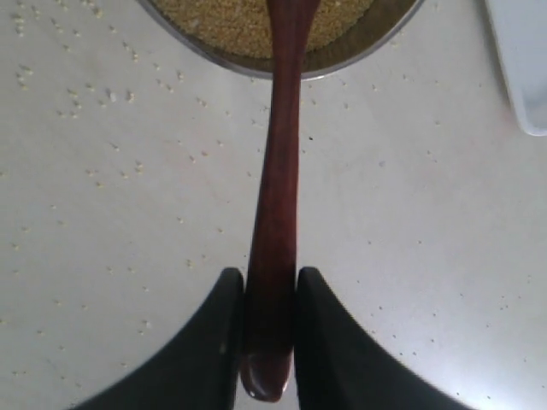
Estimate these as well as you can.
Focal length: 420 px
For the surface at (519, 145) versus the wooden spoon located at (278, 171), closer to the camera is the wooden spoon located at (278, 171).
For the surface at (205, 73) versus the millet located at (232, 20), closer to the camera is the millet located at (232, 20).
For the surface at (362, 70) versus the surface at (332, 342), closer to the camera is the surface at (332, 342).
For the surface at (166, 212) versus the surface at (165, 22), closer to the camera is the surface at (165, 22).
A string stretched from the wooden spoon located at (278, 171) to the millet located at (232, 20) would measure 8.7 cm.
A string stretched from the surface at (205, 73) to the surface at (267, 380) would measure 15.9 cm.
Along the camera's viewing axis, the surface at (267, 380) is 10.4 cm out.
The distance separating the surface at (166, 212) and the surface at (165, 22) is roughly 11.8 cm.
